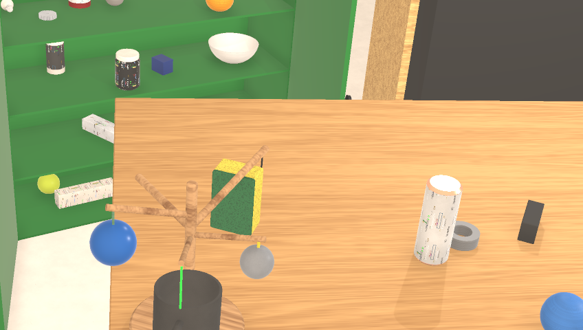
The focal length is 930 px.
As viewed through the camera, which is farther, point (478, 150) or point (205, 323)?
point (478, 150)

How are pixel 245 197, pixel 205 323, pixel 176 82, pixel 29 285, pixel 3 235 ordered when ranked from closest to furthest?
1. pixel 205 323
2. pixel 245 197
3. pixel 3 235
4. pixel 29 285
5. pixel 176 82

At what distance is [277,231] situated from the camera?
4.758 feet

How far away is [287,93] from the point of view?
2913mm

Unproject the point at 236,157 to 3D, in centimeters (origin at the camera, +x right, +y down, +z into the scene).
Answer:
(-9.7, -1.4, 163.7)

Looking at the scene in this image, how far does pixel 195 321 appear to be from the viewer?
1046mm

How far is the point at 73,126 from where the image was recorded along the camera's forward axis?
112.37 inches

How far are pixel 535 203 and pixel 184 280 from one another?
67.5 cm

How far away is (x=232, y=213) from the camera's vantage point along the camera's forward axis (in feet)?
4.094

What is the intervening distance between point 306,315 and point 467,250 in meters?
0.312

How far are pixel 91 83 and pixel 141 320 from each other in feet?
5.121

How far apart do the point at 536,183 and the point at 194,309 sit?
82.6 centimetres

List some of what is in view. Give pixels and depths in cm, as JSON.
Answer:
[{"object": "can", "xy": [437, 219], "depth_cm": 136.0}, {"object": "ball", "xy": [256, 261], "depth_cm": 112.2}, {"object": "block", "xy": [531, 221], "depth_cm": 147.0}]

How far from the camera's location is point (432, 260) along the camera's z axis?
4.586ft

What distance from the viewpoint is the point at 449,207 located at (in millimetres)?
1350

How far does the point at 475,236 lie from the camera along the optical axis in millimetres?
1450

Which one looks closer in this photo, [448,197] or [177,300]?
[177,300]

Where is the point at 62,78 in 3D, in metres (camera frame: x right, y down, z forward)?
(-0.663, -0.250, 2.683)
